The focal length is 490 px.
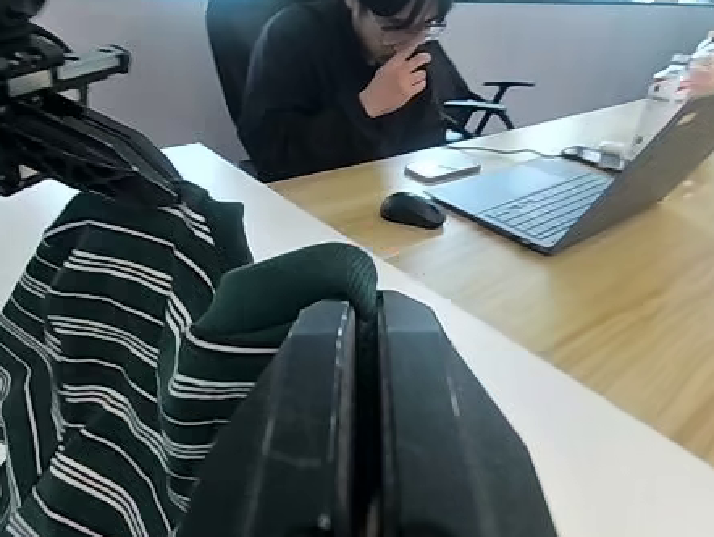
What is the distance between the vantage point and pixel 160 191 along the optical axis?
21.5cm

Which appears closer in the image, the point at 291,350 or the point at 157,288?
the point at 291,350

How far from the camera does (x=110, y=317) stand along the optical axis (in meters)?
0.226

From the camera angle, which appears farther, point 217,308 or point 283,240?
point 283,240

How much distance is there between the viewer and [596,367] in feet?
1.564

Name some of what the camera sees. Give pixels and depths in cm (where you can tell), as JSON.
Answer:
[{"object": "laptop", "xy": [590, 193]}, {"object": "mouse", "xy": [412, 209], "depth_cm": 74.4}, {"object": "T-shirt", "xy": [104, 371], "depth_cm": 23.0}]

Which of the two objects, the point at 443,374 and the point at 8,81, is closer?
the point at 443,374

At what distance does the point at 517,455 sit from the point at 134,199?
8.05 inches

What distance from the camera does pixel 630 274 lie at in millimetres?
632

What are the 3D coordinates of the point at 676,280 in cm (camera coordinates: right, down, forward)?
(40.4, 1.6, 62.4)

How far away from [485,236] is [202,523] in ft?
2.281

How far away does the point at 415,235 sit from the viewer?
713mm

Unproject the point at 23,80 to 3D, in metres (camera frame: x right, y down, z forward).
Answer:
(-0.141, -0.079, 0.212)

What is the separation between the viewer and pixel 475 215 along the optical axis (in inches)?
30.09

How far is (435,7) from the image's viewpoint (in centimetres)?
95.6

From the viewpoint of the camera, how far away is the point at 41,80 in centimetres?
22.0

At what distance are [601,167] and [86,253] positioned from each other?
41.31 inches

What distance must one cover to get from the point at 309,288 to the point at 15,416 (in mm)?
234
